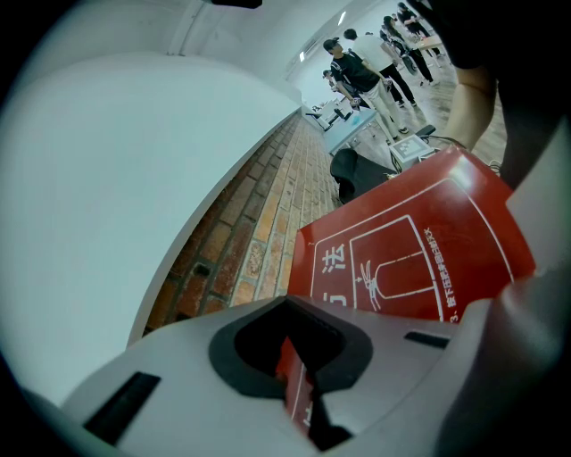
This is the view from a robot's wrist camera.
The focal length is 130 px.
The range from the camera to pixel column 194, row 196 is 20.1 cm.
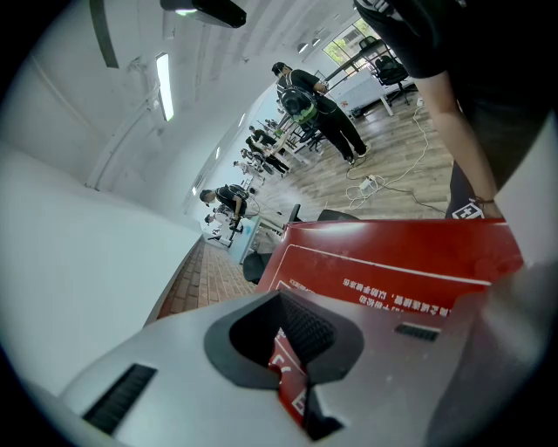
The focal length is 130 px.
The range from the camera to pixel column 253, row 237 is 212.1 cm.
